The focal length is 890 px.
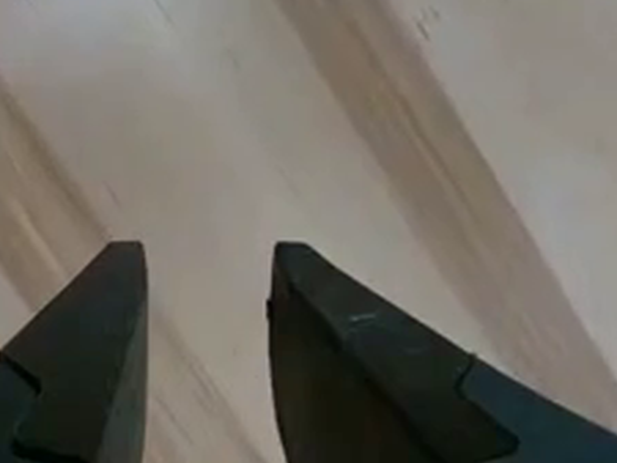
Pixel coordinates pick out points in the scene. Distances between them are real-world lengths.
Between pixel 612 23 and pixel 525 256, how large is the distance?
1.92 inches

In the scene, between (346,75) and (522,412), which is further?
(346,75)

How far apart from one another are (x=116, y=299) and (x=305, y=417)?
2.3cm

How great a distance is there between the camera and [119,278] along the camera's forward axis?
0.093 metres

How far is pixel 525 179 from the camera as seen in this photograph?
0.189m

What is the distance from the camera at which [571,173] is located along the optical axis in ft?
0.621

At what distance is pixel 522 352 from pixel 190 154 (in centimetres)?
7.9

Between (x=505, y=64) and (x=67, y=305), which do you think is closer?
(x=67, y=305)

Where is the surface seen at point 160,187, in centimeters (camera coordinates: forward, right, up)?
(18.5, -3.1, 0.9)

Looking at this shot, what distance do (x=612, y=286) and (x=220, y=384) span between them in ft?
0.269

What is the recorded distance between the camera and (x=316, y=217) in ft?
0.618

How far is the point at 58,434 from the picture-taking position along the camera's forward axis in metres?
0.062

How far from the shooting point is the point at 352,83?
18.3 cm

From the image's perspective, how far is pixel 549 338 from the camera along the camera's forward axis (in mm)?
197

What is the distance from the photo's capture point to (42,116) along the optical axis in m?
0.180

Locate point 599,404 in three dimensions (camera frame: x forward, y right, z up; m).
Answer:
(0.200, 0.058, -0.035)

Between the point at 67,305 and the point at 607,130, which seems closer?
the point at 67,305

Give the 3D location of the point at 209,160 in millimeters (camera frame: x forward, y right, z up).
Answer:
(184, -21, 15)

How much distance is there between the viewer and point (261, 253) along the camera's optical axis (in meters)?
0.189

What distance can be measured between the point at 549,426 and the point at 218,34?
0.412ft

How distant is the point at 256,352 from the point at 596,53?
9.1cm
